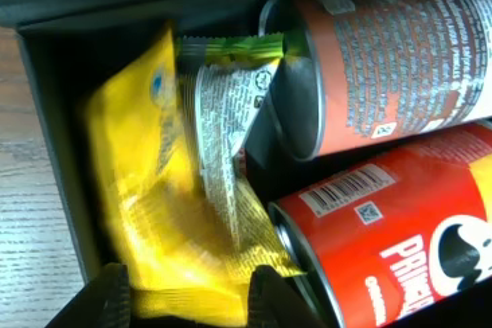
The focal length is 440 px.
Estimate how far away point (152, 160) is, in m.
0.16
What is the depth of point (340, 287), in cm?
16.5
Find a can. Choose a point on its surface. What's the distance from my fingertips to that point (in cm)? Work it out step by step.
Where the fingertips would meet: pixel (181, 287), depth: about 9.5 cm
Can: pixel (441, 213), depth: about 16.7 cm
Ahead = object depth - fingertip depth = 16.7 - 9.5 = 7.2 cm
Right of the fingertips: about 9.9 cm
Down from the fingertips: about -0.3 cm
Total distance = sqrt(ahead^2 + right^2 + down^2) = sqrt(7.2^2 + 9.9^2 + (-0.3)^2) = 12.2 cm
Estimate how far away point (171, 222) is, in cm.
16.4
